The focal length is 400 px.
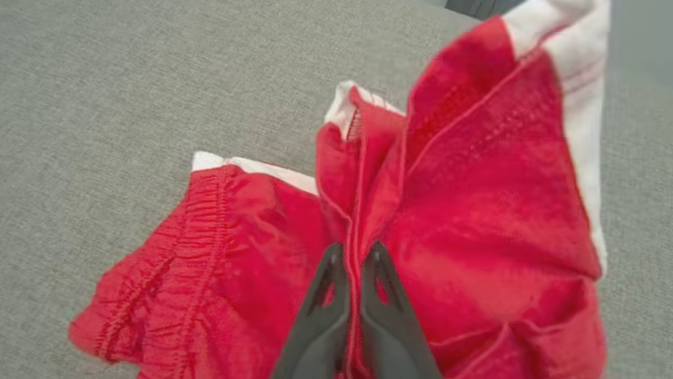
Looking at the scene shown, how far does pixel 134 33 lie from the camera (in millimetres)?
257

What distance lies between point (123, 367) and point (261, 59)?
7.22 inches

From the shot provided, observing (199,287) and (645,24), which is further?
(645,24)

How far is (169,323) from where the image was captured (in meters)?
0.145

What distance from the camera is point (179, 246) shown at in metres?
0.160

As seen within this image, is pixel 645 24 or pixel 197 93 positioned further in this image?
pixel 645 24

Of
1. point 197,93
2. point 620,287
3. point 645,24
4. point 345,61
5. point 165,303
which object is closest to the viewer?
point 165,303

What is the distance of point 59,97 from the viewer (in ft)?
0.753

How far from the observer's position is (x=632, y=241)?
0.711ft

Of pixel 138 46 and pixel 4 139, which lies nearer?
pixel 4 139

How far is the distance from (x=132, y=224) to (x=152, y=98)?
7.7 centimetres

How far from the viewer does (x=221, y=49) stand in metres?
0.256

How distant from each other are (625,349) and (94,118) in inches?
11.78

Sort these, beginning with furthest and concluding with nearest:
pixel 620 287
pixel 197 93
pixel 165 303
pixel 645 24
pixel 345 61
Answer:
1. pixel 645 24
2. pixel 345 61
3. pixel 197 93
4. pixel 620 287
5. pixel 165 303

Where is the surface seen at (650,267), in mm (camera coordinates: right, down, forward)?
(168, 42, 210)

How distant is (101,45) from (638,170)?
1.092ft

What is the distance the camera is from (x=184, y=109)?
23.1 cm

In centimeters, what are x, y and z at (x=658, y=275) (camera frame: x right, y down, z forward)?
(17.2, 4.5, 20.9)

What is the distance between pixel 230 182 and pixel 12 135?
0.454 feet

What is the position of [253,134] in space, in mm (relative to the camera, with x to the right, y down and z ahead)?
(-45, -30, 226)

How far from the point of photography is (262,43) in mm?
261

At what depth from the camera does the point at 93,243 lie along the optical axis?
192mm

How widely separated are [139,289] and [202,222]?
0.035 m
